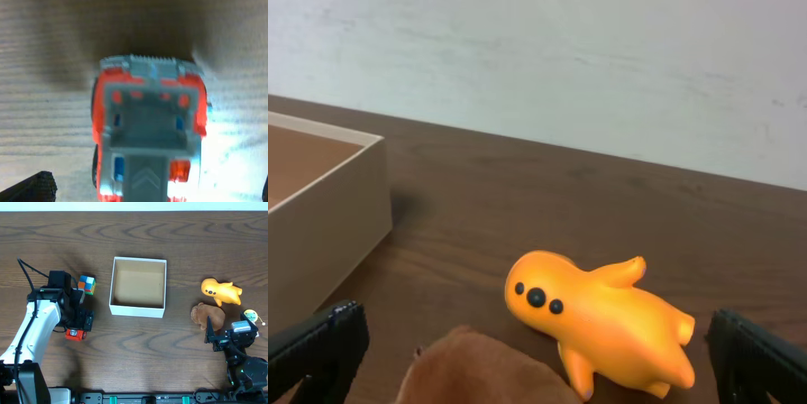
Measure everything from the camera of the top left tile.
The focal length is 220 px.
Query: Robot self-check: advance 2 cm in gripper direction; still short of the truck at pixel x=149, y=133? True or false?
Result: False
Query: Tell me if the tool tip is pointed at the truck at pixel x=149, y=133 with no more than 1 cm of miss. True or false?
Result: False
